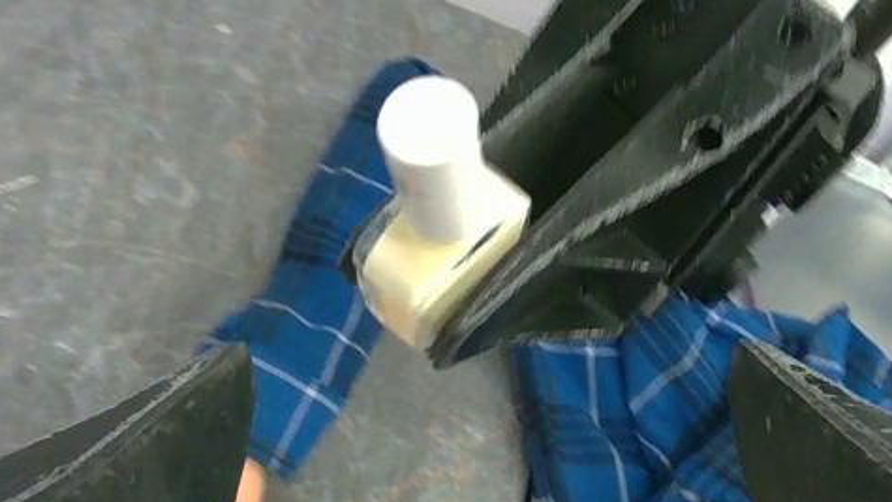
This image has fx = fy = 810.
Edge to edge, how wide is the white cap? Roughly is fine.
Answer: 16 millimetres
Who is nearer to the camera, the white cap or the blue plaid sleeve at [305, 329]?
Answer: the white cap
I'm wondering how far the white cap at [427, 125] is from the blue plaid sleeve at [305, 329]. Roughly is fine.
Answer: 361 millimetres
